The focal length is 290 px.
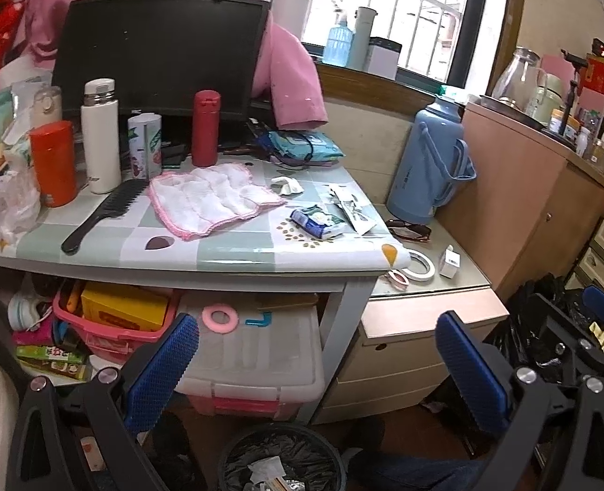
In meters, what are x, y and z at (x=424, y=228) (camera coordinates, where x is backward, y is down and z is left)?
(-0.718, -0.044, -0.325)

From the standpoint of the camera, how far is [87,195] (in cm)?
41.4

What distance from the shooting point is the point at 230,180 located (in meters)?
0.50

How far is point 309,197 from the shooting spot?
52.8 centimetres

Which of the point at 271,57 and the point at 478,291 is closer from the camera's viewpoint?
the point at 271,57

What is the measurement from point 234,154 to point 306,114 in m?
0.20

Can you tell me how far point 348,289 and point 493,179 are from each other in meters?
0.54

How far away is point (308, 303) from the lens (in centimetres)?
56.1

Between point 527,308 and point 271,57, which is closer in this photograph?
point 527,308

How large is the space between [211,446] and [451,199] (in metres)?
1.08

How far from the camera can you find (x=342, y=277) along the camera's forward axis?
0.41 metres

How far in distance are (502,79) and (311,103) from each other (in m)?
0.62

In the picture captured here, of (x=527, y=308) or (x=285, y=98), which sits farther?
(x=285, y=98)

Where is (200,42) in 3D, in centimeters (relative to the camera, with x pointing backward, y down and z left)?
(-48.2, -43.5, 22.8)

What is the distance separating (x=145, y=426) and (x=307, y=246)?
0.33 metres

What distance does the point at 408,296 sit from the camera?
1.846 feet

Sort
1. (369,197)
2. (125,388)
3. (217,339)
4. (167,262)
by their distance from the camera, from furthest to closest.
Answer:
(369,197) → (217,339) → (167,262) → (125,388)

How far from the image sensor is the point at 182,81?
1.691 feet

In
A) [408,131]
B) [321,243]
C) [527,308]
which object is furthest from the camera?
[408,131]

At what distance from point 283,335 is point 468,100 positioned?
2.751ft

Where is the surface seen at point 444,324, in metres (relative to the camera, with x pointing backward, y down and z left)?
(-0.102, 0.032, -0.056)

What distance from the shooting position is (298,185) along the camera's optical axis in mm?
540

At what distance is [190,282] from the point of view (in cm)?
36.9
